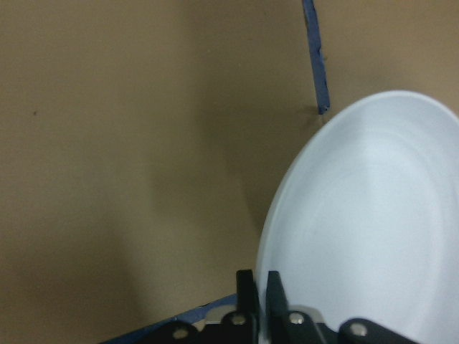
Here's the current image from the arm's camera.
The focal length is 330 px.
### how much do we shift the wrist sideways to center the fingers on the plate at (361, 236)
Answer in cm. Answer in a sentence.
It comes to 6.1cm right.

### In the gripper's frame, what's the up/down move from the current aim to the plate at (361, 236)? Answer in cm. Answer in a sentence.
The plate at (361, 236) is 1.8cm up.

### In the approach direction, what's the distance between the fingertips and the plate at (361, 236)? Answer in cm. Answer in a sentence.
It's 3.2cm.

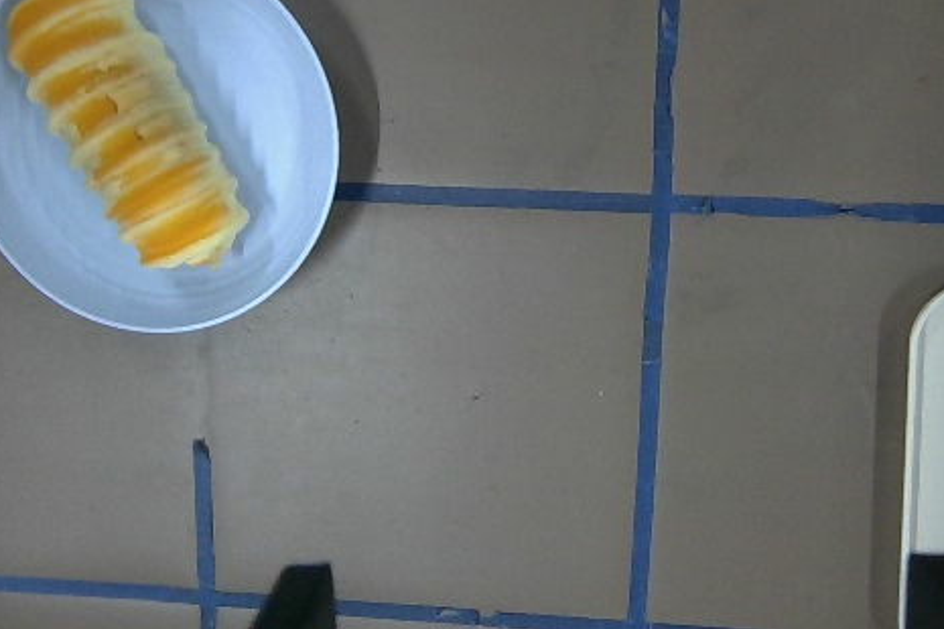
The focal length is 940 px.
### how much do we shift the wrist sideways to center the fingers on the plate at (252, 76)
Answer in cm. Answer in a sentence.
It comes to 16.4cm left.

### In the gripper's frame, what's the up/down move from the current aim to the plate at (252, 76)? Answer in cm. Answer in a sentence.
The plate at (252, 76) is 10.5cm up.

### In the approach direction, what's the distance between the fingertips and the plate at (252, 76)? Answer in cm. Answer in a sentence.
It's 34.1cm.

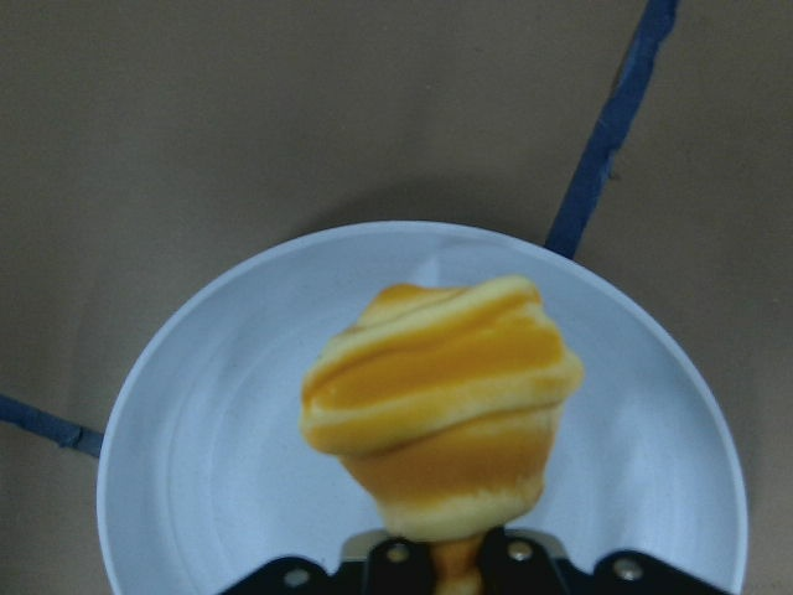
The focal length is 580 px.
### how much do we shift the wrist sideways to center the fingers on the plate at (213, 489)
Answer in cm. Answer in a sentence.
It comes to 7.7cm left.

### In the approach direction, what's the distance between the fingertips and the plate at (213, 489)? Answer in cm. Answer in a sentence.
It's 4.0cm.

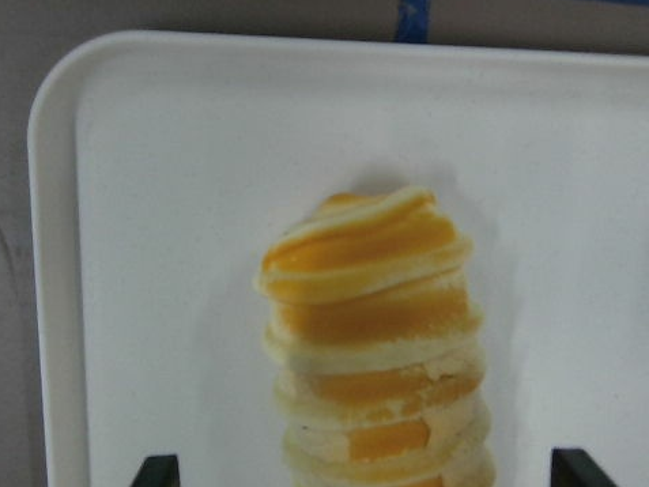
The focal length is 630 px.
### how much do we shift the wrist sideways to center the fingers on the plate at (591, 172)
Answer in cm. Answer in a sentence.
It comes to 7.7cm right.

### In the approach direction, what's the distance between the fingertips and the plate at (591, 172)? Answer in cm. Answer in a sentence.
It's 5.2cm.

